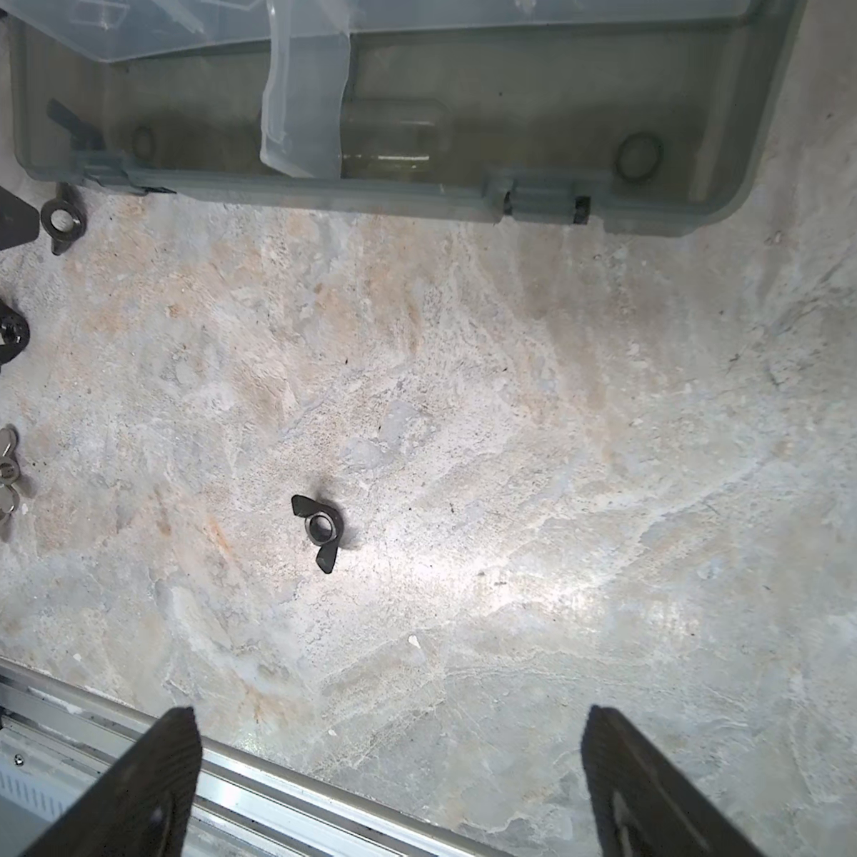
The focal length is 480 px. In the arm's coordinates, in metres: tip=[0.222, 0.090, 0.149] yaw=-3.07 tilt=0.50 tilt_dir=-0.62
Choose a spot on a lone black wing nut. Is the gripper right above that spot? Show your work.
Lone black wing nut: pixel (318, 523)
Going straight down, the gripper lands at: (501, 531)
Error right in the picture: about -0.095 m
Error up in the picture: about -0.005 m
Picture right, in the arm's axes = (cos(yaw), sin(yaw)) = (cos(-3.07), sin(-3.07)) = (-0.997, -0.072)
Picture up, in the arm's axes = (-sin(yaw), cos(yaw)) = (0.072, -0.997)
Move = error right * picture right + error up * picture up = -0.095 * (-0.997, -0.072) + (-0.005) * (0.072, -0.997) = (0.094, 0.012) m
New position = tip + move = (0.222, 0.090) + (0.094, 0.012) = (0.316, 0.102) m
Length of the move = sqrt(0.094^2 + 0.012^2) = 0.095 m
Lined up (within 0.02 m)? 0.095 >= 0.02, so no
